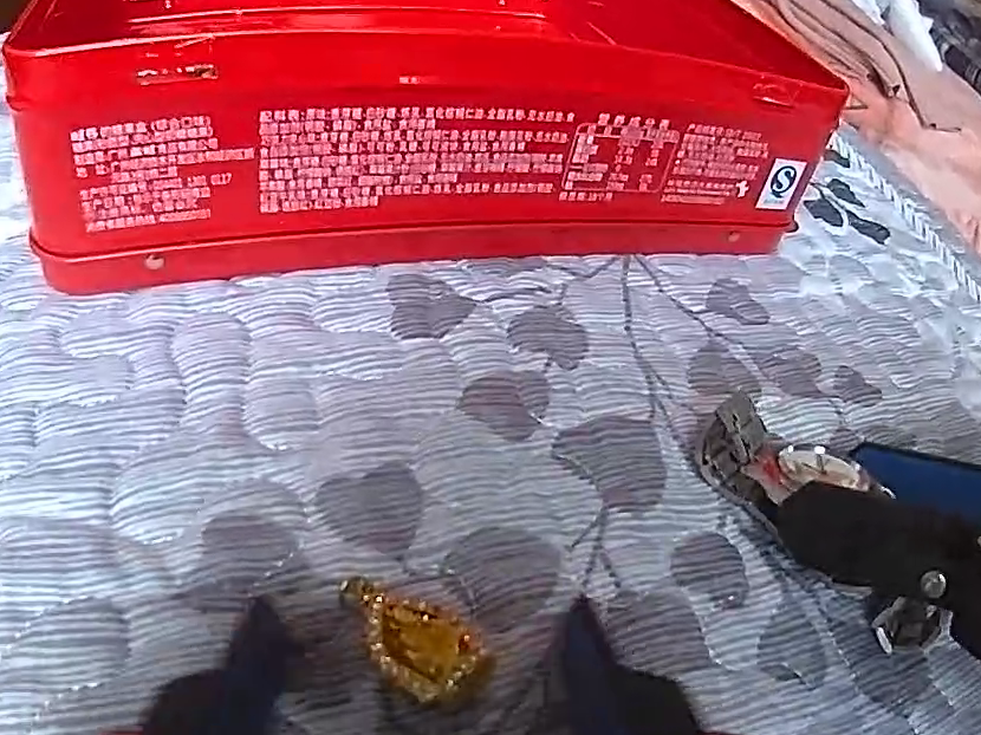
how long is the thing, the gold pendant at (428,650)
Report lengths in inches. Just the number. 1
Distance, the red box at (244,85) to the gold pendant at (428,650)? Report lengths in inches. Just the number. 5
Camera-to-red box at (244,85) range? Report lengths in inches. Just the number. 6
